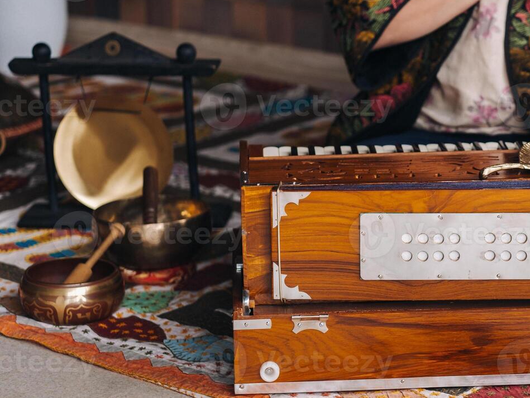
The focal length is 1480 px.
What's the z-distance of the wooden mallet @ (95, 257) from the camera (cm)? A rough figure will do. In this image, the depth of the wooden mallet @ (95, 257) is roughly 188 centimetres.
So how far away from us is the black gong stand in this picture (cm)? A rough figure will do. In camera coordinates, the black gong stand has a depth of 212 centimetres.
Which of the spot at pixel (466, 183) and the brass gong is the camera farther from? As for the spot at pixel (466, 183) and the brass gong, the farther away is the brass gong.
